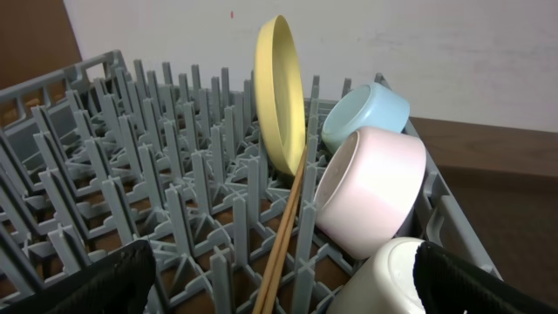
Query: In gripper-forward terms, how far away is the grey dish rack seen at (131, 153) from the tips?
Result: around 23.9 cm
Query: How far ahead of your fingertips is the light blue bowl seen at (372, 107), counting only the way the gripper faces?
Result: around 24.0 cm
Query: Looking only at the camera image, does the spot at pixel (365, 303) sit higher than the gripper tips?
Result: no
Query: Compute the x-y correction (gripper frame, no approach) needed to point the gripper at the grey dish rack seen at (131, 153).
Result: left: 18.2 cm; down: 7.3 cm
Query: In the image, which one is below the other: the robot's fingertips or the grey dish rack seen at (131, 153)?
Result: the robot's fingertips
